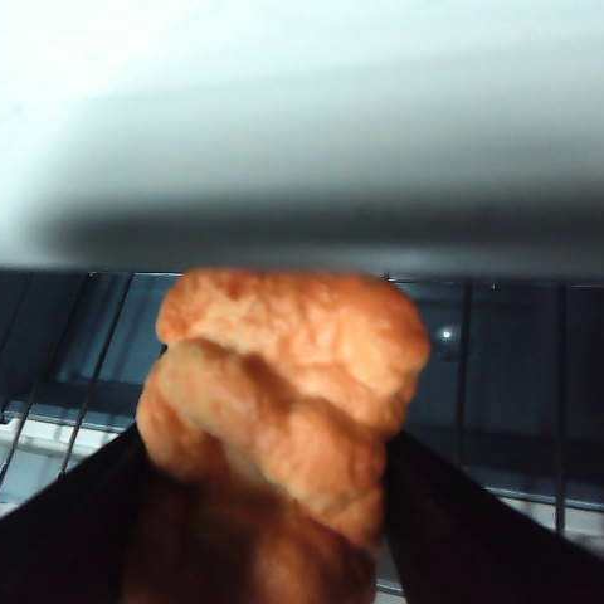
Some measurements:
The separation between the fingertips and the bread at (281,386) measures 33 millimeters.
